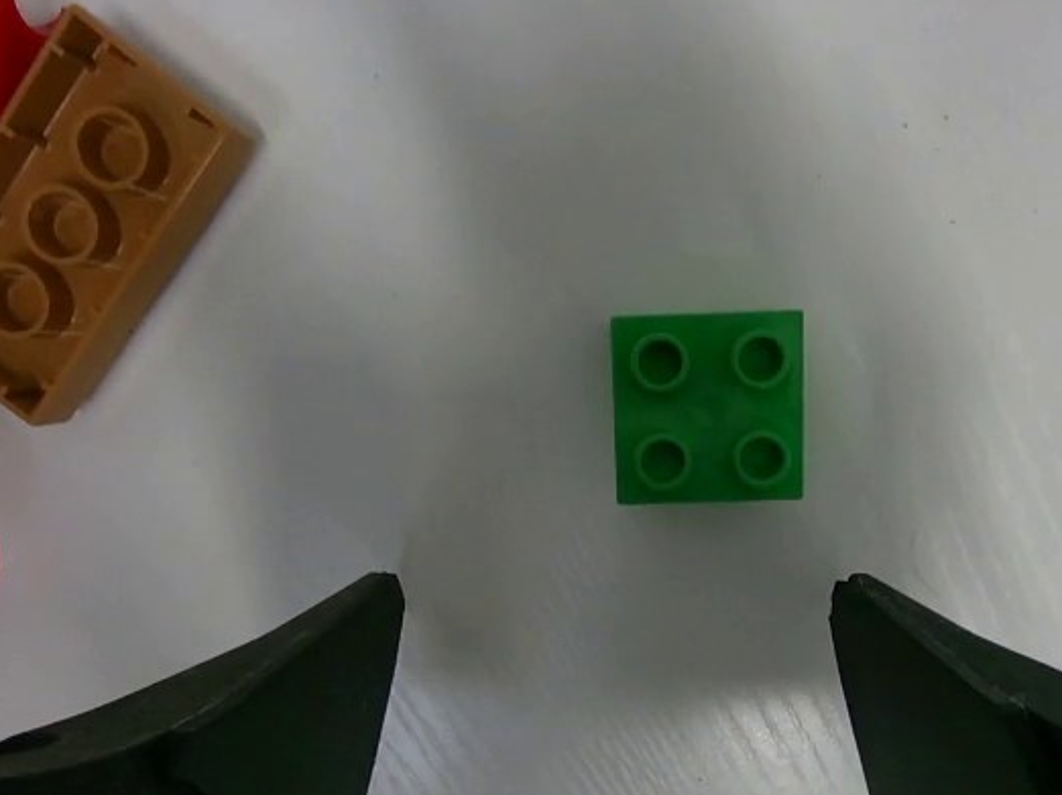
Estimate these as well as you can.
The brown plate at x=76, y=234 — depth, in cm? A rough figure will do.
around 14 cm
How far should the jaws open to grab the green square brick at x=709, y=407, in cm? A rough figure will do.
around 3 cm
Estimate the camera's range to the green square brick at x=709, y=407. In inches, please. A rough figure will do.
around 5 in
